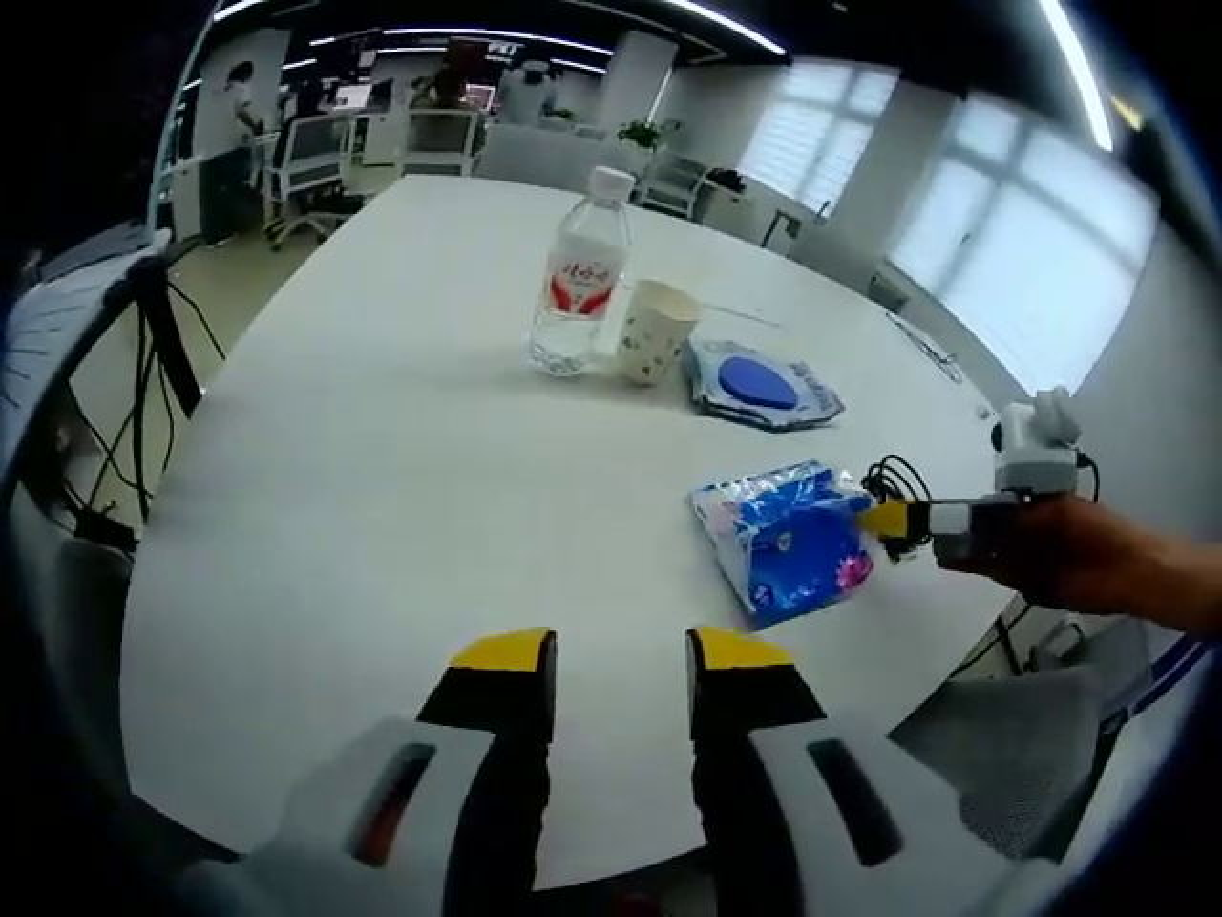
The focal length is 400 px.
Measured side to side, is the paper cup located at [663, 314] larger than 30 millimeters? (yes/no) Yes.
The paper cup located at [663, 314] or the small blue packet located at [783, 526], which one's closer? The small blue packet.
